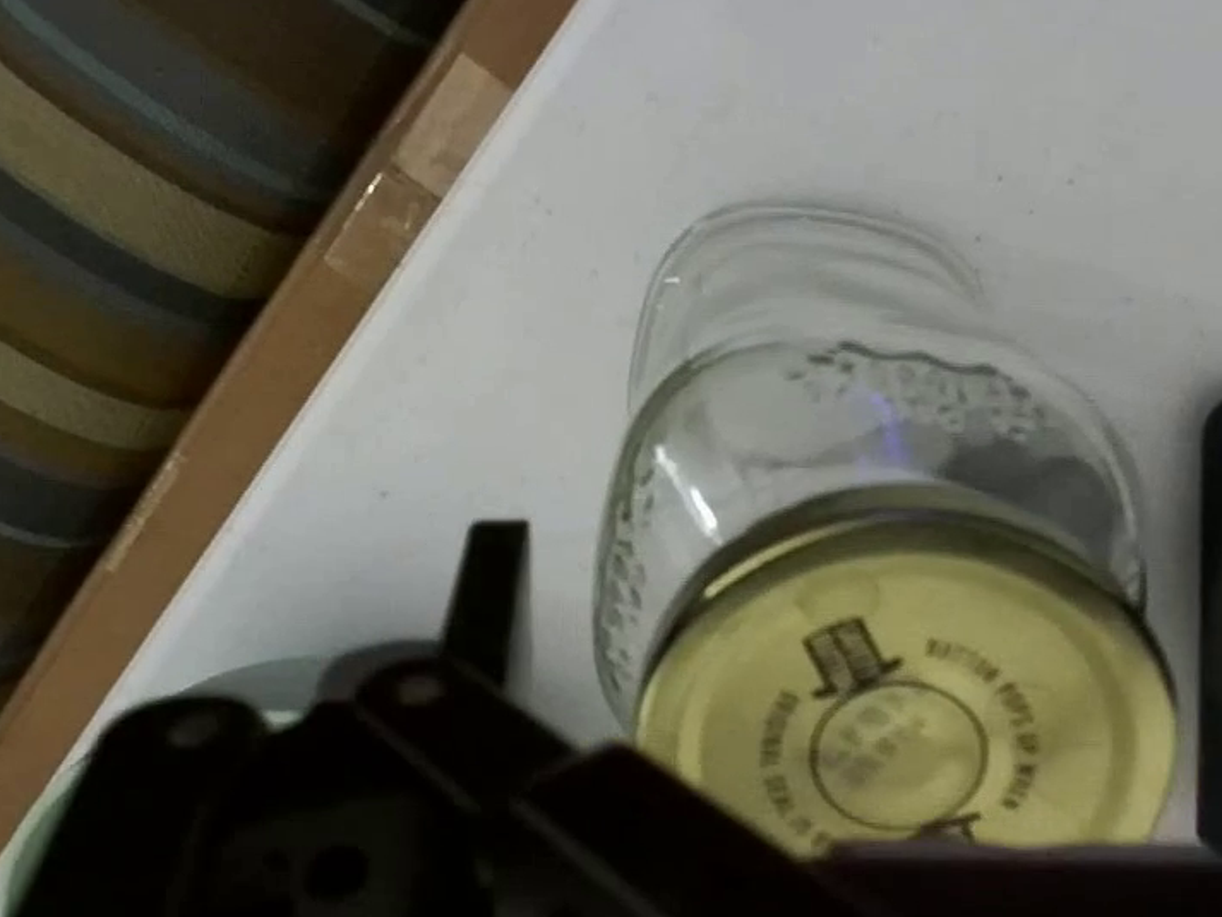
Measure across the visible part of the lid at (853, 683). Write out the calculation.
True size ≈ 6.3 cm
Opposite edges: (647, 690), (1164, 674)
Apparent size = √((1164 − 647)² + (690 − 674)²) = 517 px
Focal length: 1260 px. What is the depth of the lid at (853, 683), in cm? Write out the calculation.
Distance = focal length × true size ÷ apparent size = 1260 × 6.3 ÷ 517 = 15.4 cm
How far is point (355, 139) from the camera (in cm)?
37.7
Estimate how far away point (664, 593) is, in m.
0.175
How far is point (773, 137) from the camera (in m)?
0.303
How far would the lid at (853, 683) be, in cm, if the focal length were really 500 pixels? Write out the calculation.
Distance = focal length × true size ÷ apparent size = 500 × 6.3 ÷ 517 = 6.1 cm
